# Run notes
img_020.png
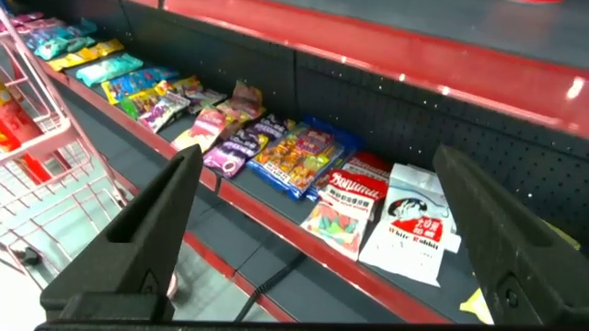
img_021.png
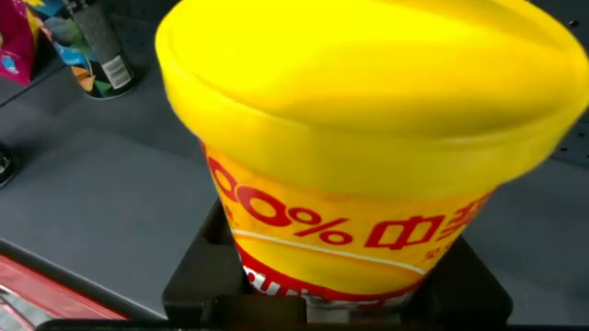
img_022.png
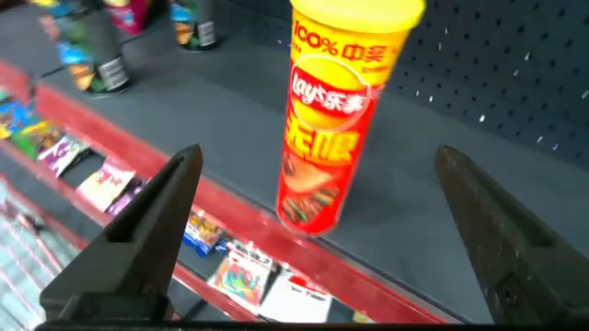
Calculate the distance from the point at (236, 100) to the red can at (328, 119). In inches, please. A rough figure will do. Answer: Approximately 11 inches
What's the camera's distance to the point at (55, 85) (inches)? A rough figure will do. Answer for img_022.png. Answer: Approximately 16 inches
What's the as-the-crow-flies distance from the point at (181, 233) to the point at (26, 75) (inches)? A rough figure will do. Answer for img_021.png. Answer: Approximately 13 inches
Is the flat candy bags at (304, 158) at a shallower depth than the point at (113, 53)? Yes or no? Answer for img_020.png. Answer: Yes
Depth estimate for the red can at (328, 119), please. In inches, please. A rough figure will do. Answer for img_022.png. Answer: Approximately 7 inches
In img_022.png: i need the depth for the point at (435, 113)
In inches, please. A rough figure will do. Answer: Approximately 18 inches
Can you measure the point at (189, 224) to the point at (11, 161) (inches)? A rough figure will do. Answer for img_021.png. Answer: Approximately 8 inches
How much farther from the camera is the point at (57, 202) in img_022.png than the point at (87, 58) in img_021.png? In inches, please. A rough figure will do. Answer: 33 inches
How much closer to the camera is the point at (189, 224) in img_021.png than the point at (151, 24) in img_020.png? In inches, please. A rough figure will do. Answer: 32 inches
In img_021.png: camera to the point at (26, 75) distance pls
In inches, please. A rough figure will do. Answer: Approximately 15 inches
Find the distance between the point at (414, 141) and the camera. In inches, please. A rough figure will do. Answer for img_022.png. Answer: Approximately 16 inches
